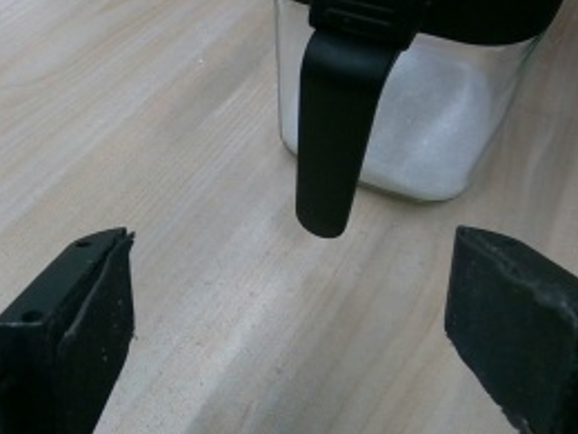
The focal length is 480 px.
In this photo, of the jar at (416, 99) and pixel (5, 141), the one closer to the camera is the jar at (416, 99).
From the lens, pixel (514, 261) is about 3.4 in away.
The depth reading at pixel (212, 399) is 5.3 in.
